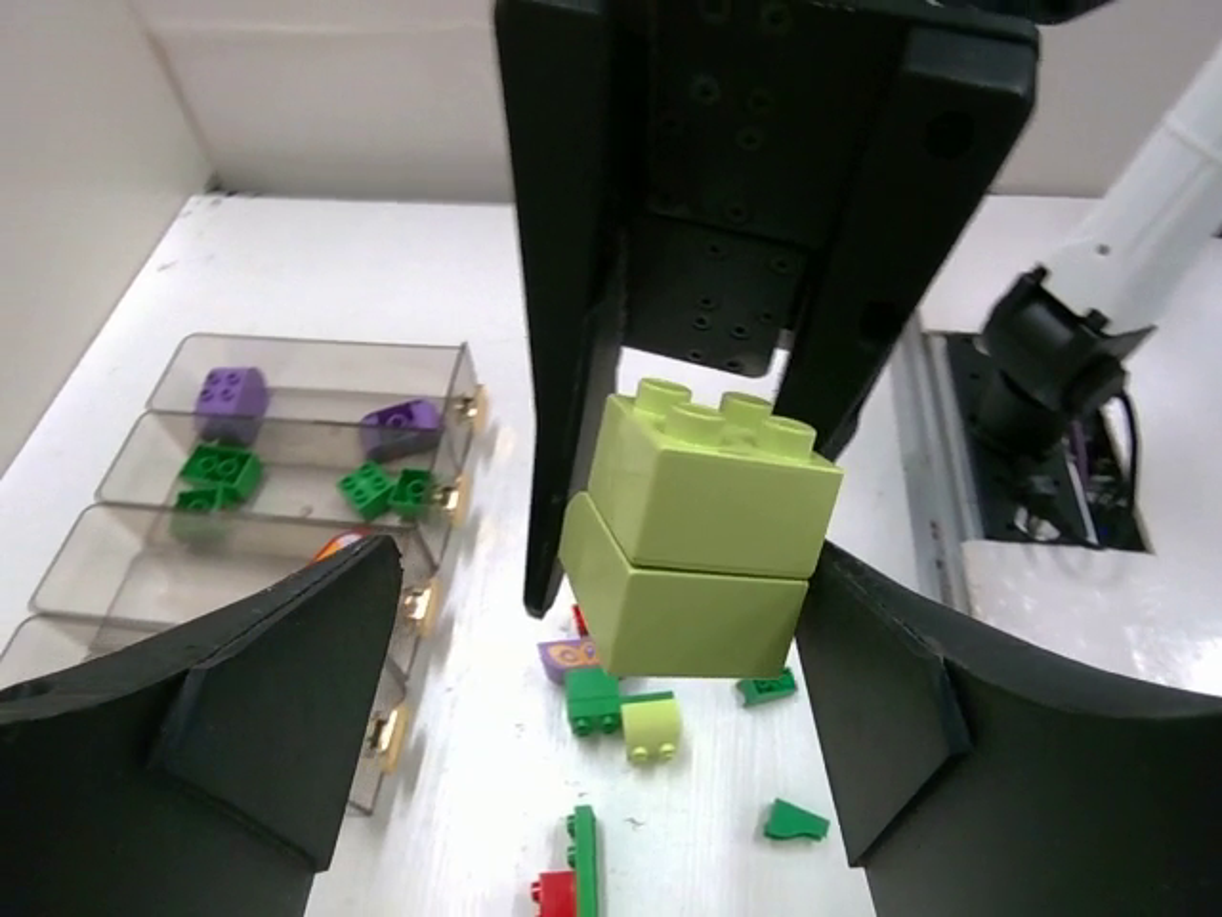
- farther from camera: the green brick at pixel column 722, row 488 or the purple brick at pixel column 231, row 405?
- the purple brick
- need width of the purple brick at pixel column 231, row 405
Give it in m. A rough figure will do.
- about 0.05 metres
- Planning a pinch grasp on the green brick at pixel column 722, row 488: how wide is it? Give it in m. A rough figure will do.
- about 0.04 metres
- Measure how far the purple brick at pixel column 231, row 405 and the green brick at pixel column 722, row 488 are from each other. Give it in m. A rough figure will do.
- about 0.55 metres
